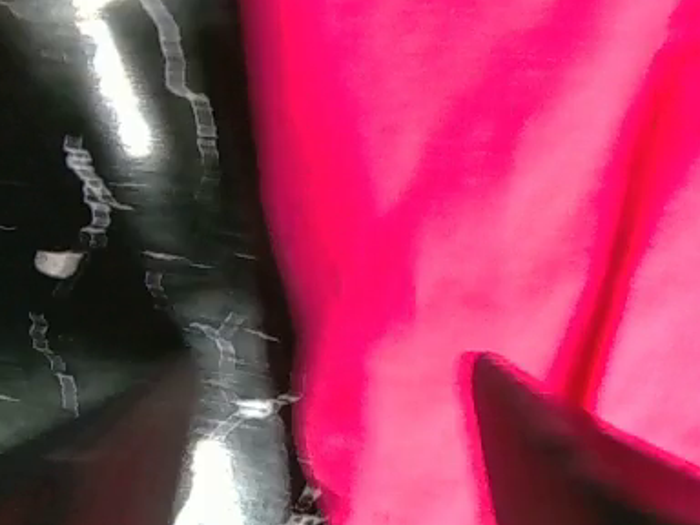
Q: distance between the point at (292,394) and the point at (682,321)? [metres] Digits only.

0.125

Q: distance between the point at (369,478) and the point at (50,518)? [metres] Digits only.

0.111

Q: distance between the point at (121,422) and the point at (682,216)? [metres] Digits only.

0.158

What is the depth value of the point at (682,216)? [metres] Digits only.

0.195

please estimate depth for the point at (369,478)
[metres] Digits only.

0.180

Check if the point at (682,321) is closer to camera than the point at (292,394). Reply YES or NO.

NO

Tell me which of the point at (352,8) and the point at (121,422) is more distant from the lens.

point at (352,8)

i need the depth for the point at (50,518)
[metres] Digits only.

0.079

